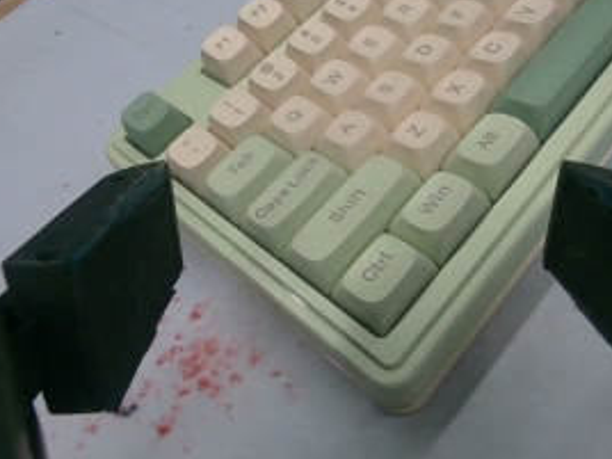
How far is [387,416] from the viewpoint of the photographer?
12.9cm

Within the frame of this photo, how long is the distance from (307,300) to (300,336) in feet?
0.084

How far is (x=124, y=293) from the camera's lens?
0.083 metres

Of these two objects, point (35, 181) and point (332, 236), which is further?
point (35, 181)

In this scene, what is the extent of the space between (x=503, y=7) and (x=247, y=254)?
0.380 ft

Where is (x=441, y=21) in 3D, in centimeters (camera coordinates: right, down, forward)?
(4.5, -6.8, 15.9)

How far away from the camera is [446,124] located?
0.448 feet

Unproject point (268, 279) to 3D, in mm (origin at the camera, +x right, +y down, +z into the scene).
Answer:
(-10, 14, 137)

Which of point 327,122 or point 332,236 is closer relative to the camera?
point 332,236

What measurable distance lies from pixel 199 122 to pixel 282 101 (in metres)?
0.032

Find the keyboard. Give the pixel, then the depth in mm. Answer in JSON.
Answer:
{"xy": [368, 142], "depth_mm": 144}

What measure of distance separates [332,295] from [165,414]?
0.067 metres

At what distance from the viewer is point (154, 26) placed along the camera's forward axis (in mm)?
284

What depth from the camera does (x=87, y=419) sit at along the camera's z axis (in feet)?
0.525

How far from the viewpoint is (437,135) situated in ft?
0.444

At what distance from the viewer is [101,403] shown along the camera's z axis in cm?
7.6

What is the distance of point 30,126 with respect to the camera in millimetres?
268

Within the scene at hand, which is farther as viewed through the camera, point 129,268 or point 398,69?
point 398,69
